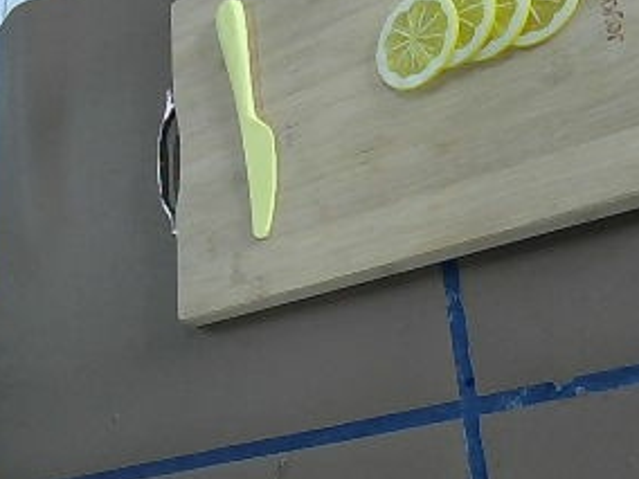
I'm trying to tell which is farther from the camera, the point at (169, 77) or the point at (275, 351). -> The point at (169, 77), I'd say.
how far is the point at (140, 412) from the point at (583, 392) in real life
Answer in inches. Roughly is fine. -> My estimate is 12 inches.
Guess how far the point at (588, 412) is from the lens. Answer in inches. Roughly is fine. -> 20 inches or so.
I'm wondering how far the point at (588, 412) is from the point at (214, 410). Answer in inches. Roughly is fine. -> 10 inches or so.
Which one's nearer, the point at (583, 392) or the point at (214, 410)? -> The point at (583, 392) is in front.
Please report the distance between the lens and the point at (140, 412). Answer in inches. Roughly is fine. -> Its depth is about 27 inches.
I'd like to know the distance between the point at (275, 351) and the point at (127, 439). Answer in inches. Roughly is fine. -> ~5 inches
